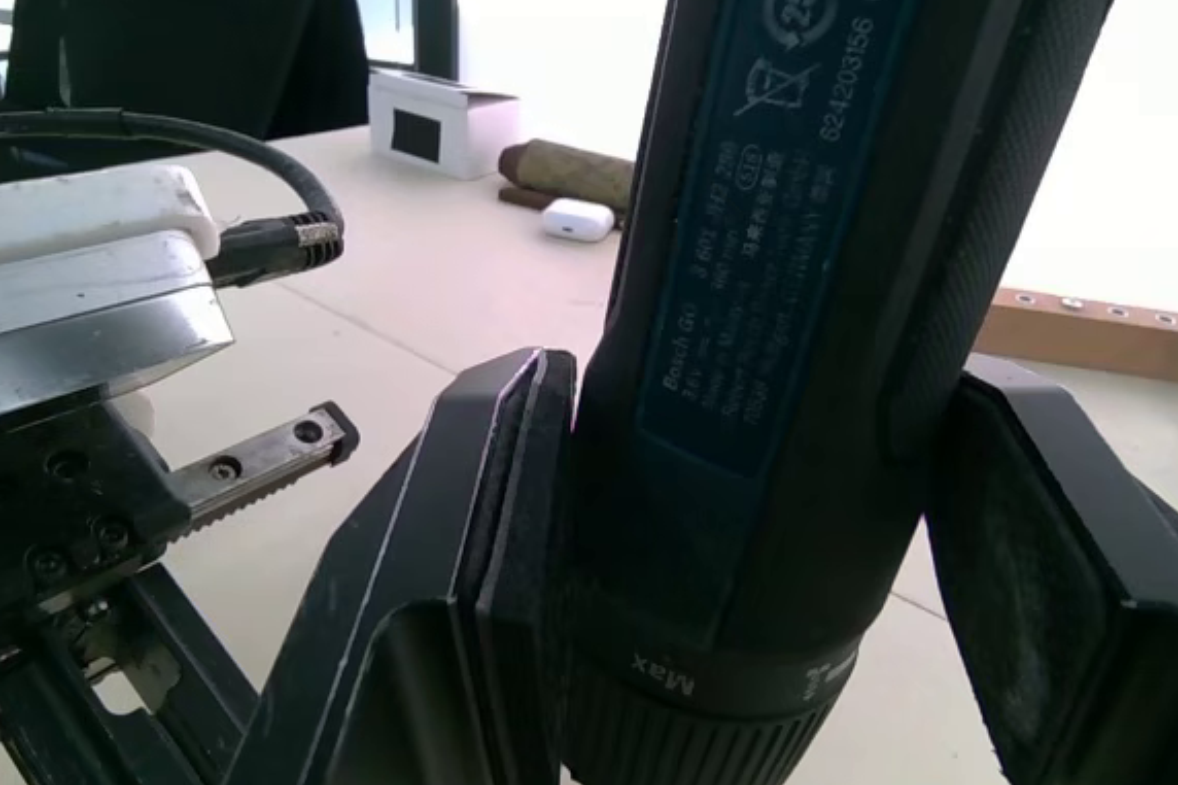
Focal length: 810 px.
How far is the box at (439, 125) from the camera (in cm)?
72.3
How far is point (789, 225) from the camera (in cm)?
6.5
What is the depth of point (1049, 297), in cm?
49.8
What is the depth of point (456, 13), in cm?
102.2
